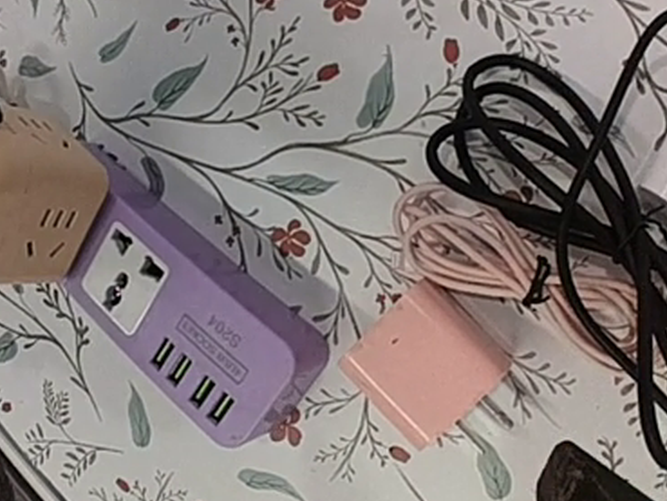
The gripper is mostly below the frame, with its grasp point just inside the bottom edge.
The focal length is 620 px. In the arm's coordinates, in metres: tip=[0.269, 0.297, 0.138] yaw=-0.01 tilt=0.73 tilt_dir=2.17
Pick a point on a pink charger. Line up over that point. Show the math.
Pink charger: pixel (429, 366)
Going straight down, the gripper lands at: (423, 381)
Error right in the image: about 0.002 m
Error up in the image: about 0.005 m
Image right, in the arm's axes = (cos(yaw), sin(yaw)) = (cos(-0.01), sin(-0.01)) = (1.000, -0.010)
Image up, in the arm's axes = (-sin(yaw), cos(yaw)) = (0.010, 1.000)
Move = error right * image right + error up * image up = 0.002 * (1.000, -0.010) + 0.005 * (0.010, 1.000) = (0.002, 0.005) m
Goal = tip + move = (0.269, 0.297) + (0.002, 0.005) = (0.271, 0.302) m
Distance to move = sqrt(0.002^2 + 0.005^2) = 0.005 m
Lined up before moving (within 0.02 m)? 0.005 < 0.02, so yes
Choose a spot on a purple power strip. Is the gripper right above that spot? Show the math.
Purple power strip: pixel (203, 330)
Going straight down, the gripper lands at: (423, 381)
Error right in the image: about -0.078 m
Error up in the image: about 0.015 m
Image right, in the arm's axes = (cos(yaw), sin(yaw)) = (cos(-0.01), sin(-0.01)) = (1.000, -0.010)
Image up, in the arm's axes = (-sin(yaw), cos(yaw)) = (0.010, 1.000)
Move = error right * image right + error up * image up = -0.078 * (1.000, -0.010) + 0.015 * (0.010, 1.000) = (-0.078, 0.016) m
Goal = tip + move = (0.269, 0.297) + (-0.078, 0.016) = (0.191, 0.313) m
Distance to move = sqrt((-0.078)^2 + 0.016^2) = 0.080 m
Lined up (within 0.02 m)? 0.080 >= 0.02, so no
